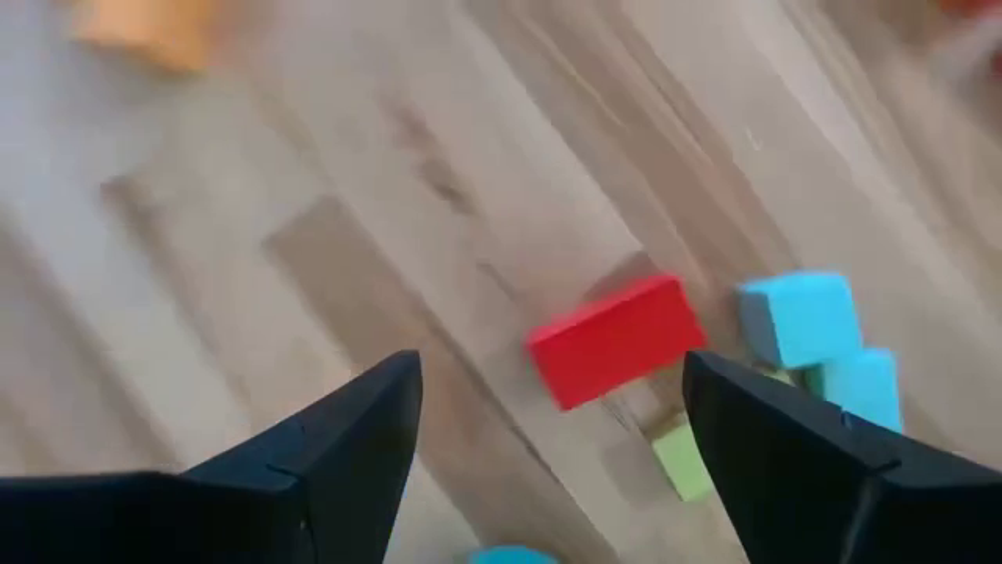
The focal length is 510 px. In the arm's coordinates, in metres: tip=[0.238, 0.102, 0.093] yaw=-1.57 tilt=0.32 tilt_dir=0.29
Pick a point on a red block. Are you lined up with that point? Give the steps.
Red block: pixel (616, 340)
Going straight down, the gripper lands at: (560, 324)
Gap right in the picture: about 0.020 m
Gap up in the picture: about -0.005 m
Picture right, in the arm's axes = (cos(yaw), sin(yaw)) = (cos(-1.57), sin(-1.57)) = (0.001, -1.000)
Picture up, in the arm's axes = (-sin(yaw), cos(yaw)) = (1.000, 0.001)
Move = gap right * picture right + gap up * picture up = 0.020 * (0.001, -1.000) + (-0.005) * (1.000, 0.001) = (-0.005, -0.020) m
Goal = tip + move = (0.238, 0.102) + (-0.005, -0.020) = (0.233, 0.082) m
Length of the move = sqrt((-0.005)^2 + (-0.020)^2) = 0.021 m
Lined up (within 0.02 m)? 0.021 >= 0.02, so no
